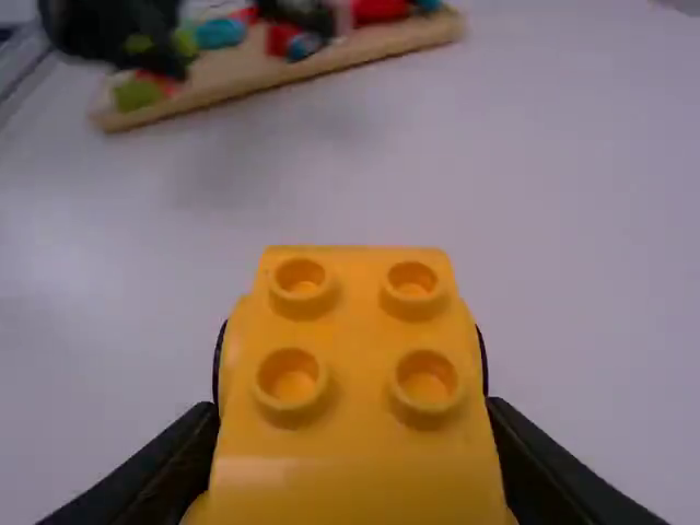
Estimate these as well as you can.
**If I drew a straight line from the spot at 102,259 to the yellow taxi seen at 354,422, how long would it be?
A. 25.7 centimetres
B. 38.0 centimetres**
A

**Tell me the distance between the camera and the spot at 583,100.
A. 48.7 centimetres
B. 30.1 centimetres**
B

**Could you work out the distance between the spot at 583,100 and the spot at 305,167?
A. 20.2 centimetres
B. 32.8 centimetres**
A

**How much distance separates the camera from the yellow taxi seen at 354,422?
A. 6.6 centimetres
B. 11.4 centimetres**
A

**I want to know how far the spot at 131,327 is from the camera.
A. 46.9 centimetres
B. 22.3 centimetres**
B

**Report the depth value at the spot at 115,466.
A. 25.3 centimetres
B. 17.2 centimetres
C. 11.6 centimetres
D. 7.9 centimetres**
B

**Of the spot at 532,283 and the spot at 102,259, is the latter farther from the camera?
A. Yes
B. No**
A

